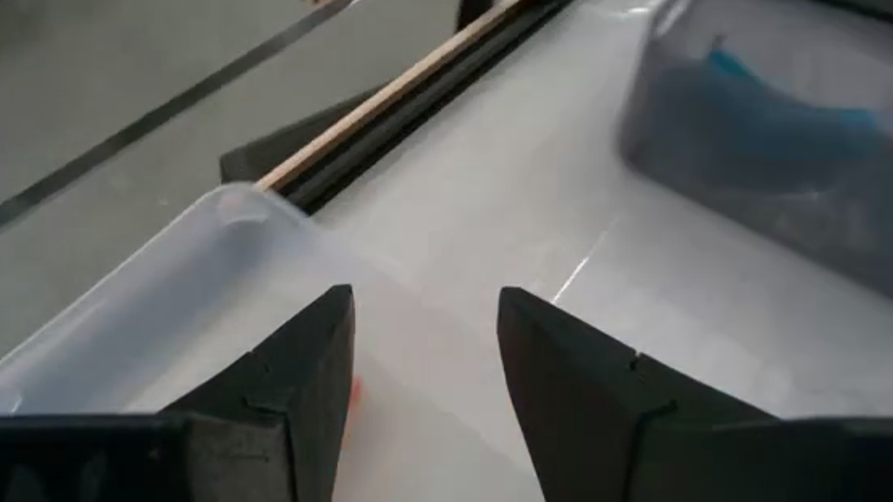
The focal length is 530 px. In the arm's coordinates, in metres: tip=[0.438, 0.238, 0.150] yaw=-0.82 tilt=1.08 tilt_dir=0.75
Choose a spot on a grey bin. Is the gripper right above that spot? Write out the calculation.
Grey bin: at (764, 99)
Going straight down, the gripper lands at: (406, 480)
Error right in the image ≈ 0.162 m
Error up in the image ≈ 0.135 m
Image right, in the arm's axes = (cos(yaw), sin(yaw)) = (cos(-0.82), sin(-0.82)) = (0.682, -0.731)
Image up, in the arm's axes = (-sin(yaw), cos(yaw)) = (0.731, 0.682)
Move = error right × image right + error up × image up = 0.162 × (0.682, -0.731) + 0.135 × (0.731, 0.682) = (0.209, -0.026) m
Goal = tip + move = (0.438, 0.238) + (0.209, -0.026) = (0.647, 0.212) m
Distance to move = √(0.209² + (-0.026)²) = 0.211 m
Lined up (within 0.02 m)? 0.211 ≥ 0.02, so no
